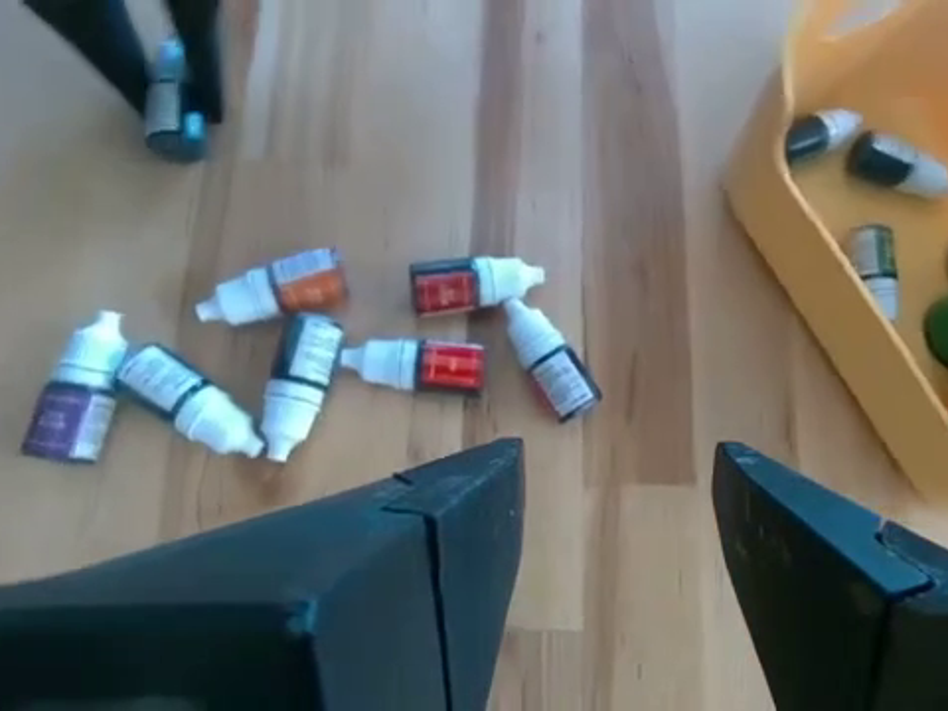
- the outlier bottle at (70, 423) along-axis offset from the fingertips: 7 cm
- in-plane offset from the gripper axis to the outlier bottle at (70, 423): left: 16 cm, down: 3 cm
